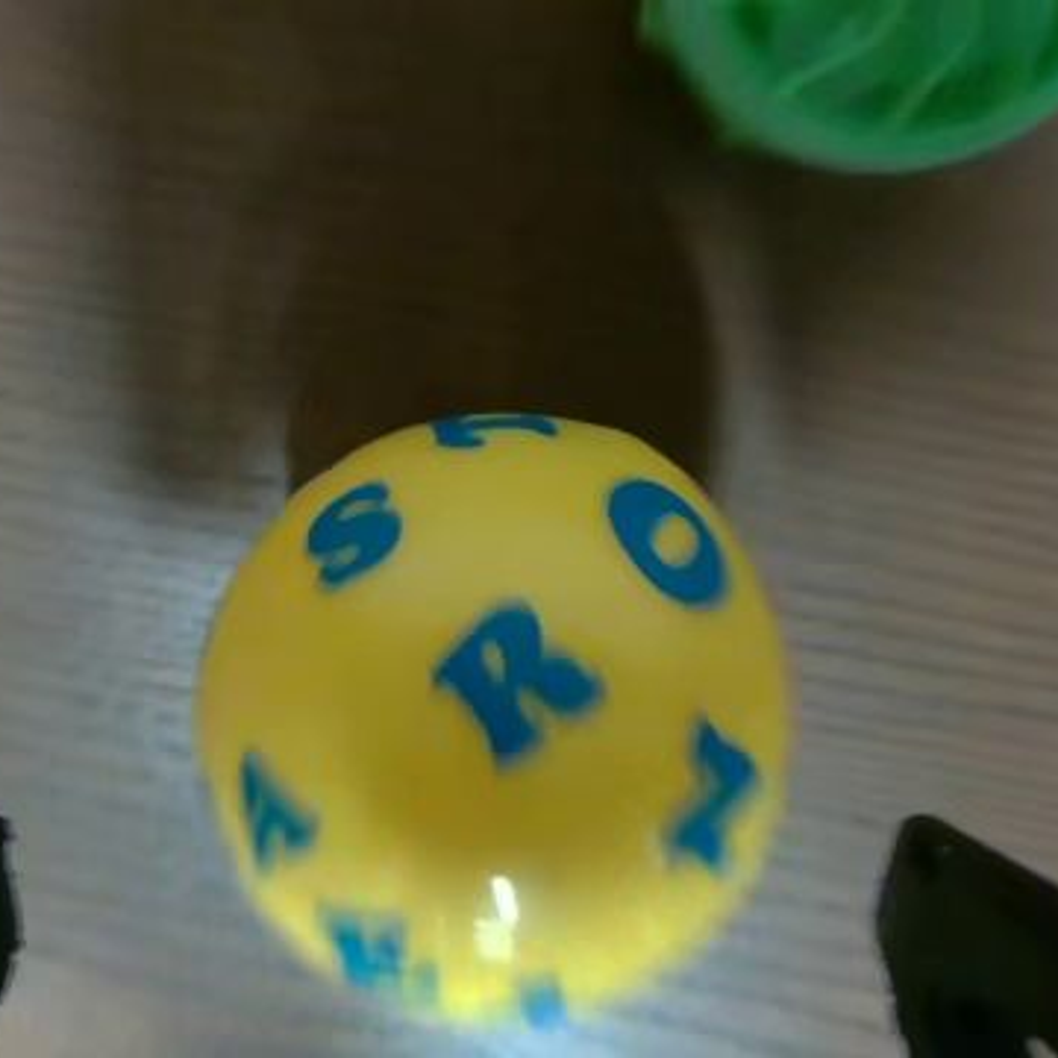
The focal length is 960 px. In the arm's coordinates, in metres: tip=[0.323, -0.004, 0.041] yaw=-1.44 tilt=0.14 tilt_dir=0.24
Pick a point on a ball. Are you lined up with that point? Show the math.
Ball: pixel (495, 715)
Spot straight below the gripper: (423, 867)
Offset right in the picture ≈ 0.006 m
Offset up in the picture ≈ 0.023 m
Picture right, in the arm's axes = (cos(yaw), sin(yaw)) = (cos(-1.44), sin(-1.44)) = (0.130, -0.991)
Picture up, in the arm's axes = (-sin(yaw), cos(yaw)) = (0.991, 0.130)
Move = offset right · picture right + offset up · picture up = 0.006 · (0.130, -0.991) + 0.023 · (0.991, 0.130) = (0.024, -0.003) m
New position = tip + move = (0.323, -0.004) + (0.024, -0.003) = (0.347, -0.007) m
Length of the move = √(0.024² + (-0.003)²) = 0.024 m
Lined up (within 0.02 m)? 0.024 ≥ 0.02, so no
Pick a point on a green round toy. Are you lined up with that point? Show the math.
Green round toy: pixel (874, 86)
Spot straight below the gripper: (423, 867)
Offset right in the picture ≈ 0.044 m
Offset up in the picture ≈ 0.075 m
Picture right, in the arm's axes = (cos(yaw), sin(yaw)) = (cos(-1.44), sin(-1.44)) = (0.130, -0.991)
Picture up, in the arm's axes = (-sin(yaw), cos(yaw)) = (0.991, 0.130)
Move = offset right · picture right + offset up · picture up = 0.044 · (0.130, -0.991) + 0.075 · (0.991, 0.130) = (0.080, -0.034) m
New position = tip + move = (0.323, -0.004) + (0.080, -0.034) = (0.403, -0.038) m
Length of the move = √(0.080² + (-0.034)²) = 0.087 m
Lined up (within 0.02 m)? 0.087 ≥ 0.02, so no
